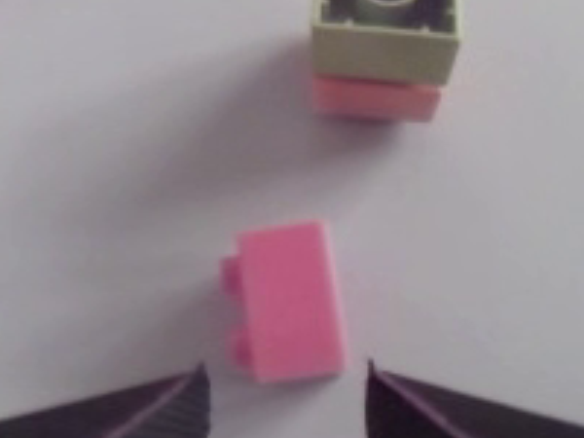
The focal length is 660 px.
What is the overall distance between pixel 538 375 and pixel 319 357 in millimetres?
64

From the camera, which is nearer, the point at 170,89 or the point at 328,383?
the point at 328,383

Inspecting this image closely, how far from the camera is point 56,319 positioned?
16.7cm

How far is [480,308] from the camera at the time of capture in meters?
0.163

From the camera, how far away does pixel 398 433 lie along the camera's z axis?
0.086m

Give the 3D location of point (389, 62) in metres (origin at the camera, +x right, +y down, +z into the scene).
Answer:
(0.022, -0.035, 0.143)

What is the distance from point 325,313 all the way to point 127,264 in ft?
0.205

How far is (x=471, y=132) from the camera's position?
0.175 meters

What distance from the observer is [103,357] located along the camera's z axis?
16.4 cm

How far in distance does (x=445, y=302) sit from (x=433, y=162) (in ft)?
0.123

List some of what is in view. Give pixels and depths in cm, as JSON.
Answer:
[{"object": "pink brick", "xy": [290, 299], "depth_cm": 13.5}]

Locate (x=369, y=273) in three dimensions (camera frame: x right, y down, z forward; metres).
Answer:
(0.020, 0.014, 0.167)

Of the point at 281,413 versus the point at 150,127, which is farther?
the point at 150,127

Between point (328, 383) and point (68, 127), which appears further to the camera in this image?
point (68, 127)

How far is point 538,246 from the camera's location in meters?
0.166

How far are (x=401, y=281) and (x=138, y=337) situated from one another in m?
0.069

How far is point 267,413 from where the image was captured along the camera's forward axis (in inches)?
6.26

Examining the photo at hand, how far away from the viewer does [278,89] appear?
7.11 inches
